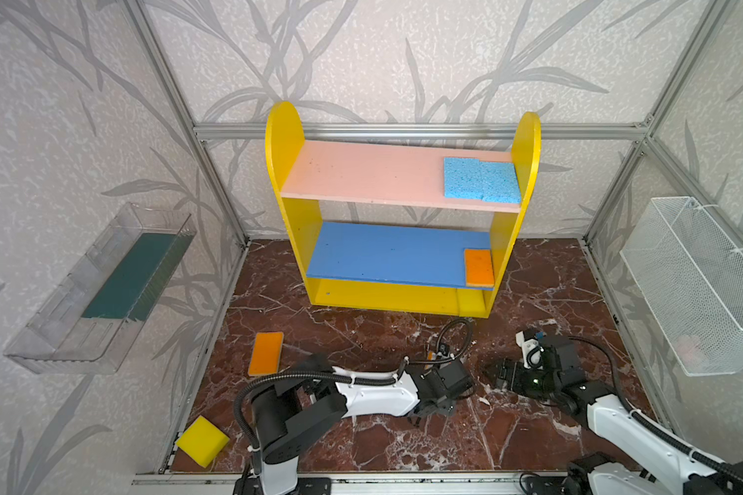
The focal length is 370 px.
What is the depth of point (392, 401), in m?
0.576
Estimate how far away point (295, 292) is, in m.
1.097
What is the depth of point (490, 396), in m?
0.893
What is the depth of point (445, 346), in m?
0.813
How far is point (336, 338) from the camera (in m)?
1.000
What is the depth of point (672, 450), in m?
0.481
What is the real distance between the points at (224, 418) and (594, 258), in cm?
121.1
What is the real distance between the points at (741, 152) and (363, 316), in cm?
92.9
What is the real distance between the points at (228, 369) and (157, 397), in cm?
15.8
